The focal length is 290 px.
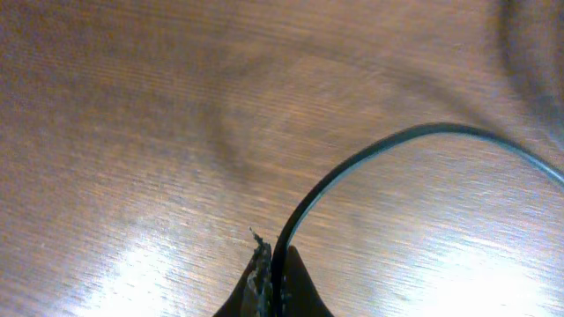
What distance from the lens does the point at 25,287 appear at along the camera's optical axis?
0.476 feet

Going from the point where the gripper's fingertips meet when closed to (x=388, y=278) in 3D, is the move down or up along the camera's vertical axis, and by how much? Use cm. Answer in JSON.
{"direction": "down", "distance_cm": 1.8}

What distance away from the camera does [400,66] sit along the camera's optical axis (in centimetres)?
10.8

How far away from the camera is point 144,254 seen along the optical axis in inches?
5.26

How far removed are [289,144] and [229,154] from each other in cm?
2.6

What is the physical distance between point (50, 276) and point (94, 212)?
0.045m

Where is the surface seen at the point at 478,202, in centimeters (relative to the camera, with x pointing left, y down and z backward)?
(-7.8, 1.7, -11.3)

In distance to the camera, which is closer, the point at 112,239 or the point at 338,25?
the point at 338,25

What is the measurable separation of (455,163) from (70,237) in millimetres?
176

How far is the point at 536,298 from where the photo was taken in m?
0.116

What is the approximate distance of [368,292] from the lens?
124 mm

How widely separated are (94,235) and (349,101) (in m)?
0.132

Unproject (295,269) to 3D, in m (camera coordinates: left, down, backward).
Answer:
(-0.003, 0.029, -0.075)

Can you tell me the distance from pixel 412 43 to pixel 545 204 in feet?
0.266

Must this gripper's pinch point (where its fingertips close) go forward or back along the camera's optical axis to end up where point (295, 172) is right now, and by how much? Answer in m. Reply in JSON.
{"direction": "forward", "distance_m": 0.024}

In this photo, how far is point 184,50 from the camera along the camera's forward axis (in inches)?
4.57

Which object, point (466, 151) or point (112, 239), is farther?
point (112, 239)

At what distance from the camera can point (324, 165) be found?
4.62 inches

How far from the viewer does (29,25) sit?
12.2 cm

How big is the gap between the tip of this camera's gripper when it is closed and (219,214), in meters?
0.042

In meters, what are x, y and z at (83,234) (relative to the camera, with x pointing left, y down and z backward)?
(0.096, 0.036, -0.136)

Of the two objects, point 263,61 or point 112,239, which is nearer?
point 263,61

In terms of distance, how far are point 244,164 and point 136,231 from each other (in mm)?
62

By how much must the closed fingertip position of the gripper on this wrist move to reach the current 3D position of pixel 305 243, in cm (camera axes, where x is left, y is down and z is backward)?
(-1.1, 0.3, -2.9)

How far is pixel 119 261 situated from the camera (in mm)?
136
